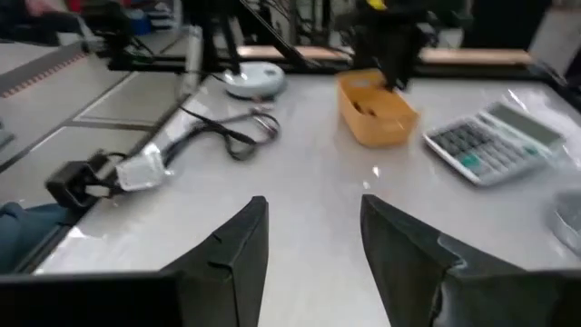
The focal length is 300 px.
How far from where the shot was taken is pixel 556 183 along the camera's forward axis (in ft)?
1.268

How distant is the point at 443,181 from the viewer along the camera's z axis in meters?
0.399

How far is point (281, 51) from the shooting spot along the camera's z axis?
25.90 inches

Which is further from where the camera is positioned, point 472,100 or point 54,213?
point 472,100

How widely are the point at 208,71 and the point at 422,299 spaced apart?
0.714 m

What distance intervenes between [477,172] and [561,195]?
0.320 feet

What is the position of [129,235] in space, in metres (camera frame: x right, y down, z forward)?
(-0.191, 0.086, 0.352)

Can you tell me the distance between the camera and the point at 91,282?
3.5 cm

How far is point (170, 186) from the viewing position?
41.4 cm

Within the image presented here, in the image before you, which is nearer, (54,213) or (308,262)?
(308,262)

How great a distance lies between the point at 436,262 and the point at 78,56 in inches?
157.06

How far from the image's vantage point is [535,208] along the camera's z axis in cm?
35.6

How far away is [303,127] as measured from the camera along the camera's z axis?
1.688 ft

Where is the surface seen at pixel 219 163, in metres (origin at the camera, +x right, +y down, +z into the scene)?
(-0.107, 0.000, 0.450)

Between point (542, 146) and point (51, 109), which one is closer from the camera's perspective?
point (542, 146)

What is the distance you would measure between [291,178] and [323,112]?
18.6cm

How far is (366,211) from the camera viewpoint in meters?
0.101

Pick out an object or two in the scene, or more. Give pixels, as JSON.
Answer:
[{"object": "yellow container", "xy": [376, 114]}]
